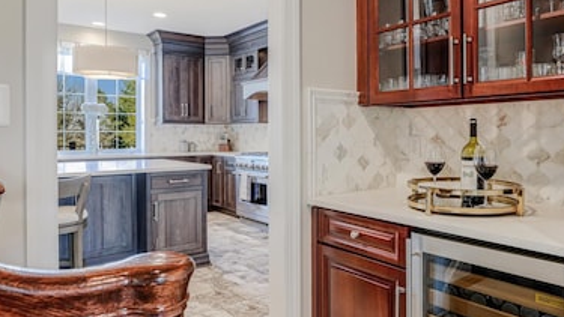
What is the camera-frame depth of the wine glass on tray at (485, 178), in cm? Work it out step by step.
Edges: (482, 146), (482, 203)
Physical size across the line of sight: about 23.6 cm
Apparent size = 203 - 146 = 57 px
Focal length: about 430 px
Depth = focal length * physical size / apparent size = 430 * 23.6 / 57 = 178.0 cm
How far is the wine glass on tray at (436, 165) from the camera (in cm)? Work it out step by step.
Edges: (440, 147), (432, 179)
Physical size across the line of sight: about 19.0 cm
Apparent size = sqrt((440 - 432)^2 + (179 - 147)^2) = 33 px
Depth = focal length * physical size / apparent size = 430 * 19.0 / 33 = 247.6 cm
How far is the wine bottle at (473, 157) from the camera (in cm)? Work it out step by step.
Edges: (470, 118), (476, 206)
Physical size across the line of sight: about 37.4 cm
Apparent size = sqrt((476 - 470)^2 + (206 - 118)^2) = 88 px
Depth = focal length * physical size / apparent size = 430 * 37.4 / 88 = 182.8 cm
